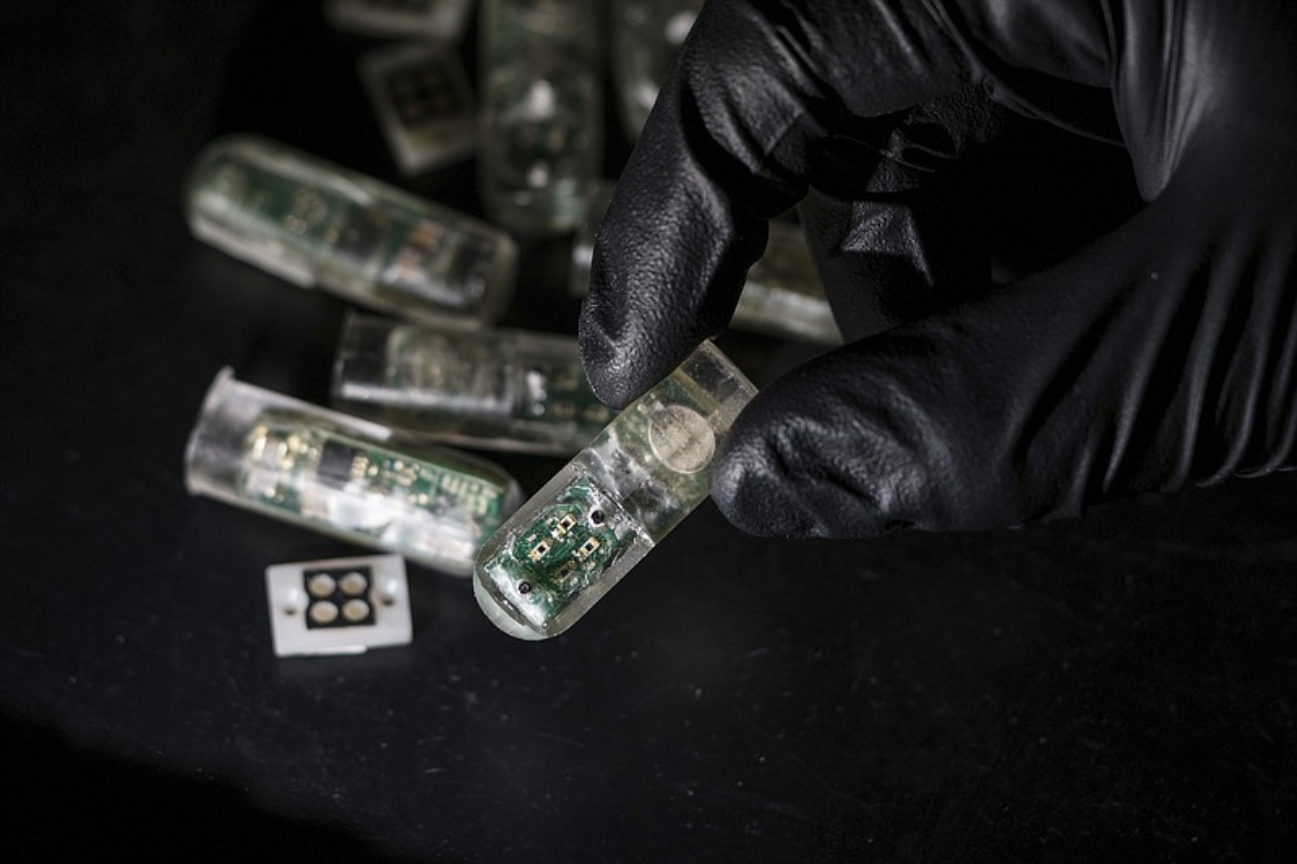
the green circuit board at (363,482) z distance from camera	22.8 centimeters
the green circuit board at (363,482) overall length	2.9 centimeters
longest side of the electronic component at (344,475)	3.6 centimeters
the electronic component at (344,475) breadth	1.3 centimeters
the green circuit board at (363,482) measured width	1.0 centimeters
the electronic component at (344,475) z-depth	22.8 centimeters
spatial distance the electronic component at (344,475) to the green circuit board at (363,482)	0.2 centimeters
